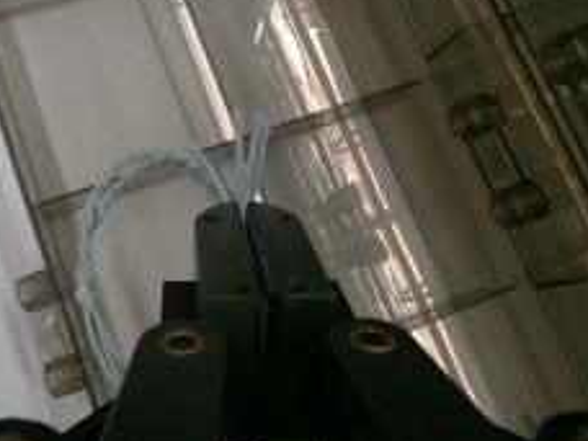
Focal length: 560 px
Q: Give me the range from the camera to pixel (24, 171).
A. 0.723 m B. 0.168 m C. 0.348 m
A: B. 0.168 m
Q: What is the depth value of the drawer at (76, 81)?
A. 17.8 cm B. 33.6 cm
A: A. 17.8 cm
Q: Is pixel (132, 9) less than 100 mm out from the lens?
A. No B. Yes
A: A. No
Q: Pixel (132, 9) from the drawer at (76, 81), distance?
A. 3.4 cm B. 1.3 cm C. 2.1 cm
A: A. 3.4 cm
